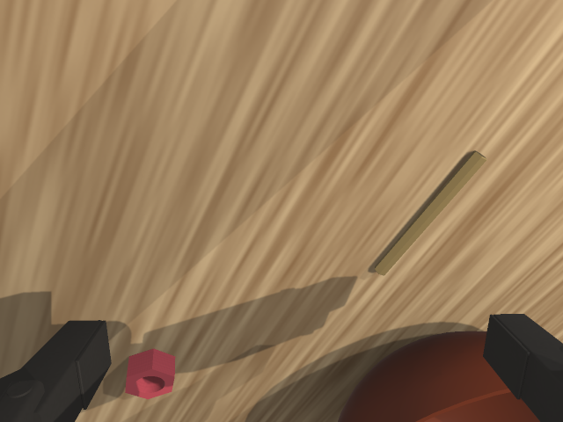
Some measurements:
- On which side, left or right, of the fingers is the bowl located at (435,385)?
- Right.
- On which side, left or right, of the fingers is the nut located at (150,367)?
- Left.
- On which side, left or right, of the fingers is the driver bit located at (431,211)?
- Right.
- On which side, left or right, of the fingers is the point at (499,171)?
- Right.
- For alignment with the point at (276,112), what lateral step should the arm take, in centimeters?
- 0.6cm left.
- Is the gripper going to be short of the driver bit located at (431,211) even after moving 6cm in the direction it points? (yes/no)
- No.
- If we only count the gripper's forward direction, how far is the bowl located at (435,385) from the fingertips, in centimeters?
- 2.6cm.
